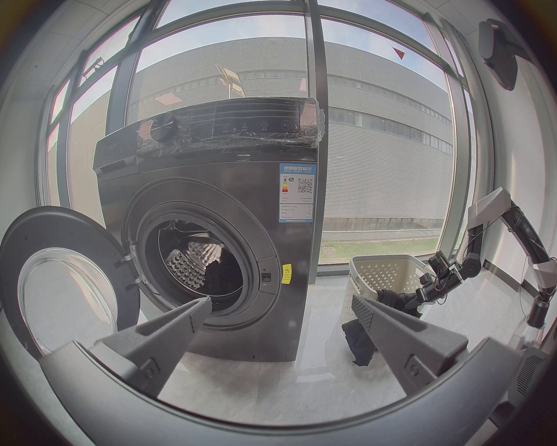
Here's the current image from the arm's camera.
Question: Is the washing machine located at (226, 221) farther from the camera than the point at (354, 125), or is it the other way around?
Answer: The point at (354, 125).

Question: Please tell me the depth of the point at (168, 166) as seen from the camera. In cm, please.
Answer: ~24.8 centimeters.

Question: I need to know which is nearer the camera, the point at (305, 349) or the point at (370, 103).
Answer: The point at (305, 349).

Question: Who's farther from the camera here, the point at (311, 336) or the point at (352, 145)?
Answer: The point at (352, 145).

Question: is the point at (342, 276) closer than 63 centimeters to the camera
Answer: No.

